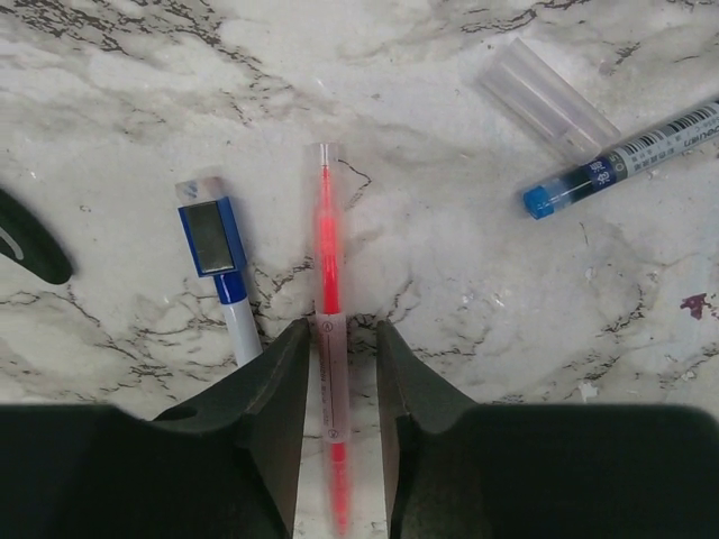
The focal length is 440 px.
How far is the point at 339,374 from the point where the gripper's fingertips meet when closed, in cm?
1.6

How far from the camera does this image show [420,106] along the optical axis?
0.133 meters

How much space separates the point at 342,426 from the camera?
158 mm

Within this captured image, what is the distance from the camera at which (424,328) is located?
0.152 m

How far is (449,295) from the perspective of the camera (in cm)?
14.9

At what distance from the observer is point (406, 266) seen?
0.146 metres

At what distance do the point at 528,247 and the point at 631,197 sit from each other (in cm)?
3.5

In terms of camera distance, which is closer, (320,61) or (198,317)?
(320,61)

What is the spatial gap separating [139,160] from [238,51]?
0.151 ft

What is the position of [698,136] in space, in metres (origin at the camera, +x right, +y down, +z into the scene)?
(0.096, -0.040, 0.125)

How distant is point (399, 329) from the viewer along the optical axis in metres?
0.152

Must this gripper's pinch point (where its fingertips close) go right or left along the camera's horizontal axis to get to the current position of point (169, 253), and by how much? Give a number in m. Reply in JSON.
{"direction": "left", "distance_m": 0.058}

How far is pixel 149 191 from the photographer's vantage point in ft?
0.463

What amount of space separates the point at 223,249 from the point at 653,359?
0.151m

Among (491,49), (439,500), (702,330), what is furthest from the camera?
(702,330)

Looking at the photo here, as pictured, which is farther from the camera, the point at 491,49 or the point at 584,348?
the point at 584,348

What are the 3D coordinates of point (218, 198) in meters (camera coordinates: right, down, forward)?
(-0.044, -0.024, 0.135)

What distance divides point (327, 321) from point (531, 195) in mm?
76

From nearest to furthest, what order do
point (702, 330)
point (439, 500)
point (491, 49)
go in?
1. point (439, 500)
2. point (491, 49)
3. point (702, 330)

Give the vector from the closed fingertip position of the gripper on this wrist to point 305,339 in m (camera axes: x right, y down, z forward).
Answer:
(-0.010, 0.000, -0.021)

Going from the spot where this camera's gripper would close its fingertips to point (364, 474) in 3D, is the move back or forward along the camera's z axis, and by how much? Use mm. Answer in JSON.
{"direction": "forward", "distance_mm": 20}

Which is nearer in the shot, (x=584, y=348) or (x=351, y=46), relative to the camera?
(x=351, y=46)

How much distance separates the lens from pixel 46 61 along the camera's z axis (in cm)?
13.1

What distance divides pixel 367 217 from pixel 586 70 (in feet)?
0.257

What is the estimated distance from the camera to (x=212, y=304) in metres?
0.151

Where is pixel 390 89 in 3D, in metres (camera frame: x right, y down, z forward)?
(0.008, -0.056, 0.131)

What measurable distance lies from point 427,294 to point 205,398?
8.5 centimetres
